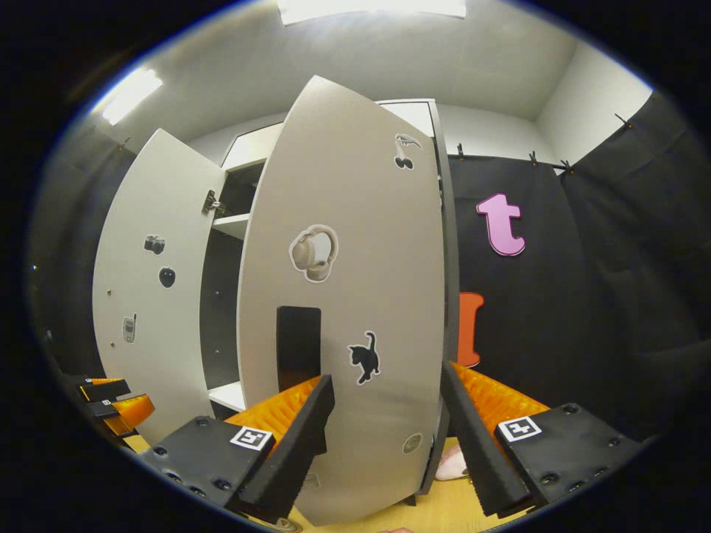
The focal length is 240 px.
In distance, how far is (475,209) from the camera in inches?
29.13

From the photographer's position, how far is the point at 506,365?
22.42 inches

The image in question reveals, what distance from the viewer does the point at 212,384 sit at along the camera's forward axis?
410mm

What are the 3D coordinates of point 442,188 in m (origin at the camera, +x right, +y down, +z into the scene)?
(0.128, -0.135, 0.321)

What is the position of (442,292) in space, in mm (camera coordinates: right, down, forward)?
(113, 38, 290)

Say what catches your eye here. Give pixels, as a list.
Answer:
- black handle [298, 348]

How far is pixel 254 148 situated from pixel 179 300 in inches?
16.61

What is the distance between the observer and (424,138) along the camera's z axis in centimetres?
33.2

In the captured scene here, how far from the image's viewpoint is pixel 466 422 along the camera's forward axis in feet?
0.248

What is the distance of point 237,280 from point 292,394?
52.7cm

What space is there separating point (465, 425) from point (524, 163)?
107.9 cm

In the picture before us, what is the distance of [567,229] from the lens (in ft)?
1.921

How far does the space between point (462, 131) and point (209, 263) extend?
161.6cm

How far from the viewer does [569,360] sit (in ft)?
1.543

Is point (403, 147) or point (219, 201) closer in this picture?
point (403, 147)

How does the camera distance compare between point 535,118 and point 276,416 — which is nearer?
point 276,416

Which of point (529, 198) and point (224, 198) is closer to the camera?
point (224, 198)

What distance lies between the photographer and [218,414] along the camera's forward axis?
1.258ft
